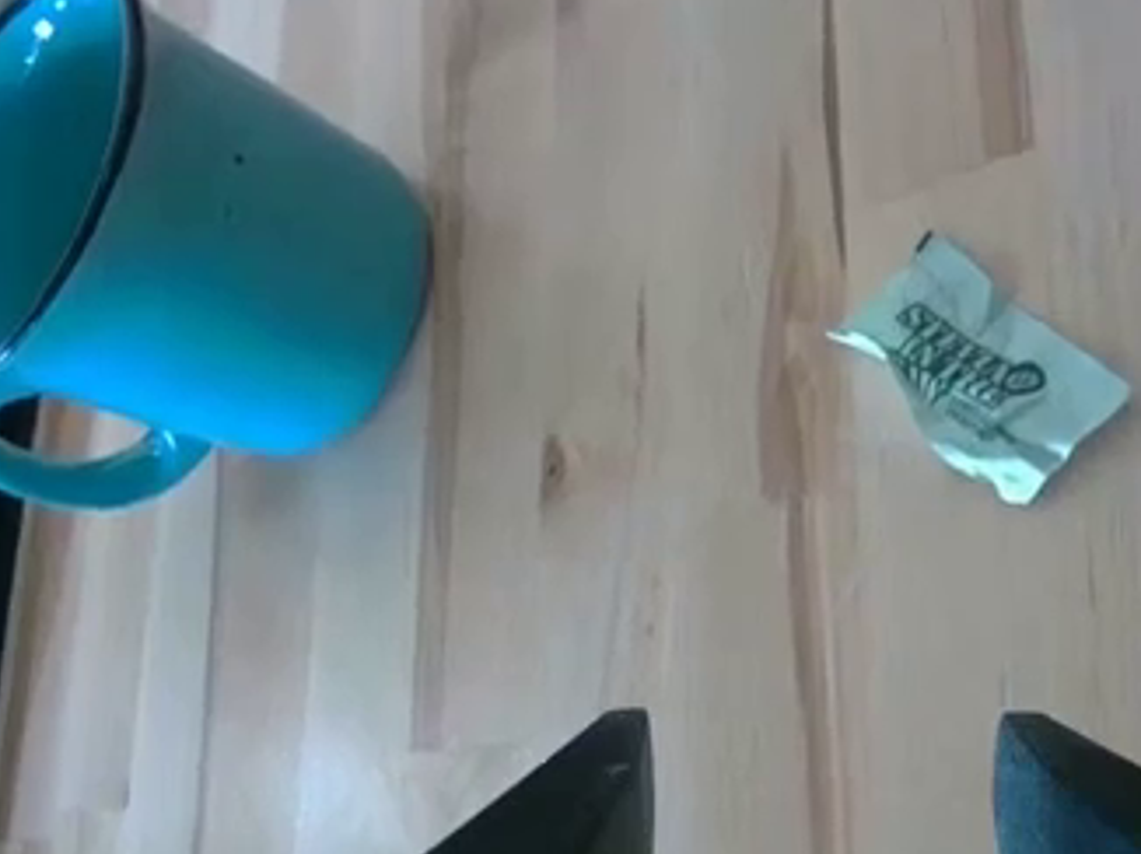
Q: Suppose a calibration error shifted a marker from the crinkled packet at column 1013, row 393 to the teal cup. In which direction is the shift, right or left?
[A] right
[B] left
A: B
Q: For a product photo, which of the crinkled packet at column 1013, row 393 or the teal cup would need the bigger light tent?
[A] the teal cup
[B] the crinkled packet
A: A
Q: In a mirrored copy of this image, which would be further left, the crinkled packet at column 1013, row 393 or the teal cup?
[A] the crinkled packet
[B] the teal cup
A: A
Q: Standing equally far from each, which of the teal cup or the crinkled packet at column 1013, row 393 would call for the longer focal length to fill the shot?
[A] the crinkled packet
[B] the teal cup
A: A
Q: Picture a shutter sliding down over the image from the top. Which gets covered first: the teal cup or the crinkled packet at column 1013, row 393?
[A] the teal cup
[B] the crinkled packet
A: A
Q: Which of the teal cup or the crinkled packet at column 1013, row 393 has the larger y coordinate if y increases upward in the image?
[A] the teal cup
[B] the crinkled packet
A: A
